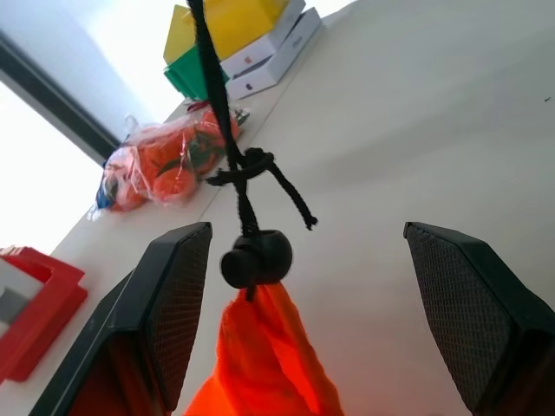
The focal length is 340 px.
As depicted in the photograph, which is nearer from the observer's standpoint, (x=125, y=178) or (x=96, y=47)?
(x=125, y=178)

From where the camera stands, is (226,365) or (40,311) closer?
(226,365)

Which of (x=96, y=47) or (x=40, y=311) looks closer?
(x=40, y=311)

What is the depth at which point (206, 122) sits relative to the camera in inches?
15.45

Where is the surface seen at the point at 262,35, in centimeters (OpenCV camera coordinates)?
(-2.0, -24.5, 47.7)

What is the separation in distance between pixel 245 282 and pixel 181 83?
54.3 cm

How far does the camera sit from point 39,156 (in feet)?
2.65

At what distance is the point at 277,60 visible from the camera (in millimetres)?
474

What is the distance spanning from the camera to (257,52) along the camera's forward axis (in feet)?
1.59

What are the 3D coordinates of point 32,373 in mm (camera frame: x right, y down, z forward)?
(-242, 163, 333)

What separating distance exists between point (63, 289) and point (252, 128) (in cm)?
27.5

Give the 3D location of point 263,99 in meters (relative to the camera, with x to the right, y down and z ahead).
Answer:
(-0.018, -0.150, 0.464)

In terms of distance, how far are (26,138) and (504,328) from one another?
38.60 inches

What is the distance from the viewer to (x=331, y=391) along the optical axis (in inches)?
4.48

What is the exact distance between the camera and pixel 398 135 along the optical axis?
0.24 m

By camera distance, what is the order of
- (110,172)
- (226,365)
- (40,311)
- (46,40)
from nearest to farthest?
(226,365), (40,311), (110,172), (46,40)

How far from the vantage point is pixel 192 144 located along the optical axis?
0.38 meters

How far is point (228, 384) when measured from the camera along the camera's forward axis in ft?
0.35

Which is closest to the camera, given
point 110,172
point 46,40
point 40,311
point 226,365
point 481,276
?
point 481,276

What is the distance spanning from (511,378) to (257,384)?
70 millimetres

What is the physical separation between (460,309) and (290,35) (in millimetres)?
510

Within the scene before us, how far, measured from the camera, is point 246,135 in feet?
1.35

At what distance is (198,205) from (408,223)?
0.925 feet
